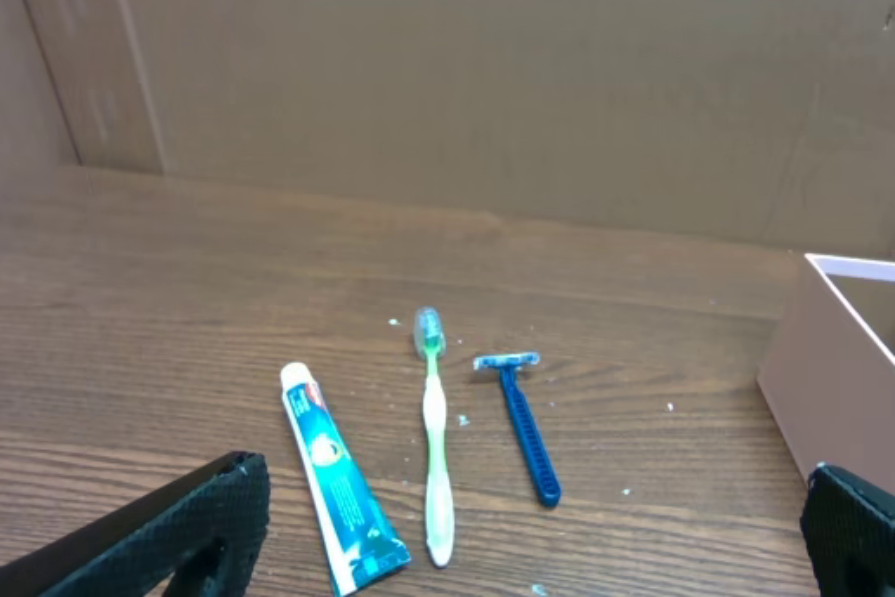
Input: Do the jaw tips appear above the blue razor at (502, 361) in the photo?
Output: Nope.
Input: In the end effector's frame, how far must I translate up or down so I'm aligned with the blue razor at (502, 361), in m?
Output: Down by 0.14m.
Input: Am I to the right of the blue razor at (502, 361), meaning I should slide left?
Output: Yep.
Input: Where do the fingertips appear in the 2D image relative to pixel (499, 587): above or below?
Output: Above.
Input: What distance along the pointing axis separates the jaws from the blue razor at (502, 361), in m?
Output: Roughly 0.24m.
